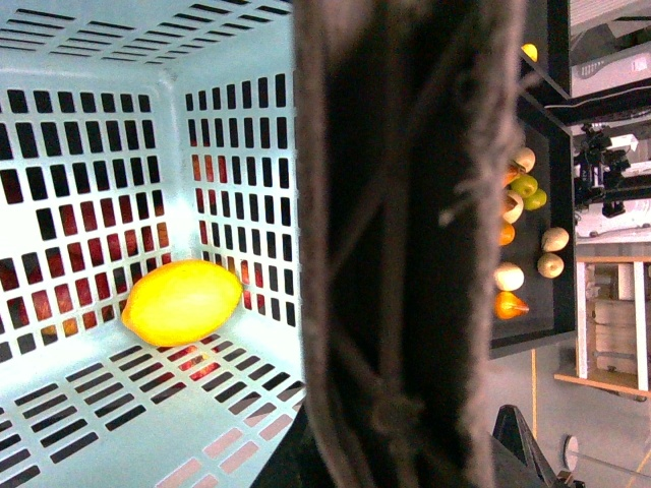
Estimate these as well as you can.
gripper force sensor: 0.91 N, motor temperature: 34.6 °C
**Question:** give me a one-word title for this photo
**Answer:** basket

**Question:** Depth comparison between the basket @ [235, 60] and the spot at [211, 330]: which is farther?
**Answer:** the spot at [211, 330]

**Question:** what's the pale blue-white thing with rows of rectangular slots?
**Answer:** it's a plastic basket or crate.

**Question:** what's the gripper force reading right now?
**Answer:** the gripper force reads 0.91 N.

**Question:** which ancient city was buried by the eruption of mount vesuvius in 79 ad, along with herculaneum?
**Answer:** it was pompeii.

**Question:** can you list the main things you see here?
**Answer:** there's a pale slotted basket with a yellow fruit in it, a big dark blurry shape in front, a dark tray of round fruit-like items, and some wooden and metal structures on the right.

